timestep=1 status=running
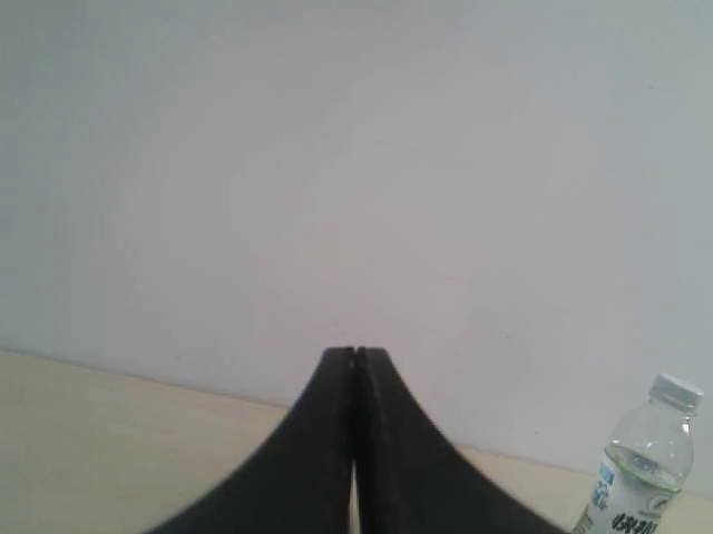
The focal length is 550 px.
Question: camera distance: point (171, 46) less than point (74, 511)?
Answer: no

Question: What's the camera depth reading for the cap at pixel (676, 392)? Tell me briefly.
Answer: Roughly 48.3 cm from the viewpoint.

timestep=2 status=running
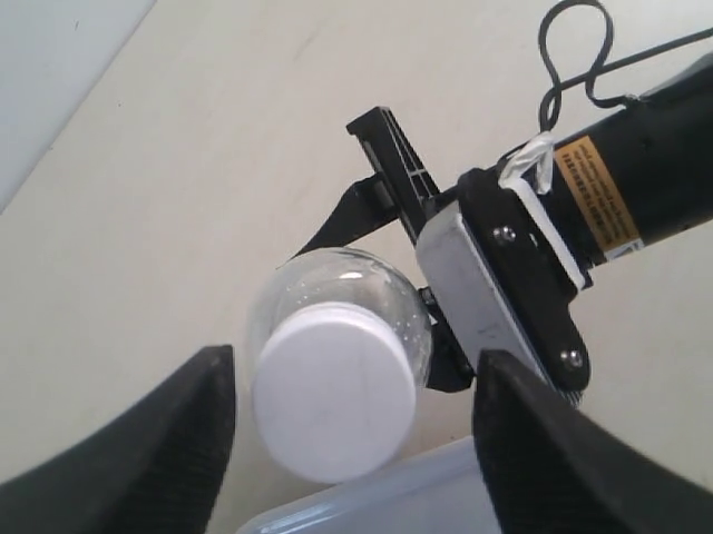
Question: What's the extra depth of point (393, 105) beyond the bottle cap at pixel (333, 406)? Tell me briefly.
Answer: 27.6 cm behind.

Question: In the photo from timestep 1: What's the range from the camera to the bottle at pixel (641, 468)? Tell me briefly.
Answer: Looks like 47.8 cm.

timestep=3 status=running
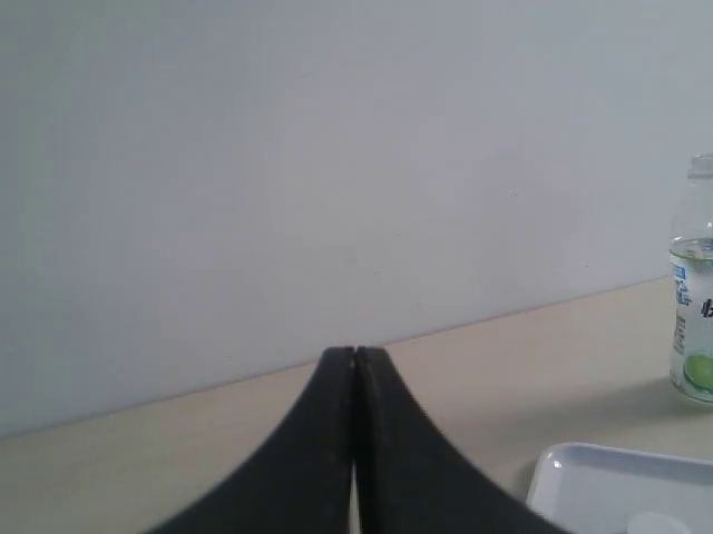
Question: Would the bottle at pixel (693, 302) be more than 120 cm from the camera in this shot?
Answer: no

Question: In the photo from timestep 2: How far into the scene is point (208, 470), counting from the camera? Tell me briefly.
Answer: Estimated at 10.2 cm.

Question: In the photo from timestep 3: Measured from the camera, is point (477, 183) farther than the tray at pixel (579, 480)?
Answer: yes

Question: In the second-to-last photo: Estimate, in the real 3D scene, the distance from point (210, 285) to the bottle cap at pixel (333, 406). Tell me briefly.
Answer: Best guess: 27.5 cm.

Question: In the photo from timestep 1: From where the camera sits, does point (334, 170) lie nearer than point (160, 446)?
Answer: no

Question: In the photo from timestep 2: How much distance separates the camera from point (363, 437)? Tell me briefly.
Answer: 12.6 cm or so.

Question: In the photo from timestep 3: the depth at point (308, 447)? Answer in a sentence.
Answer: That's 7.8 cm.

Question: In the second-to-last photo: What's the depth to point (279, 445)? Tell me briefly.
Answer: 12.6 cm, roughly.

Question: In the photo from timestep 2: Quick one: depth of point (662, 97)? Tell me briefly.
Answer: 21.9 cm, roughly.

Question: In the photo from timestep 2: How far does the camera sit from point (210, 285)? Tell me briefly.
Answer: About 38.3 cm from the camera.

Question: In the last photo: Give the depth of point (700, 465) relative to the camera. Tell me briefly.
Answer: 42.4 cm.

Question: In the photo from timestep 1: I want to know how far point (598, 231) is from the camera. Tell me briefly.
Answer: 69.0 cm.

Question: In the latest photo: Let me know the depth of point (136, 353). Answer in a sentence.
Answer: I'd say 64.9 cm.

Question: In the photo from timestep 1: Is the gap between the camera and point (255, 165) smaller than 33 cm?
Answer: no

